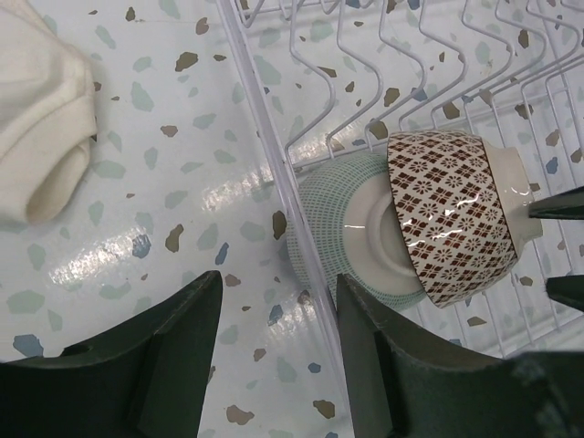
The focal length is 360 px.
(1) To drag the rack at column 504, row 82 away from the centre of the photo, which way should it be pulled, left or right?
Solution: right
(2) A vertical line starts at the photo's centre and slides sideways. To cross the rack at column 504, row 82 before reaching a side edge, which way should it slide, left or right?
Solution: right
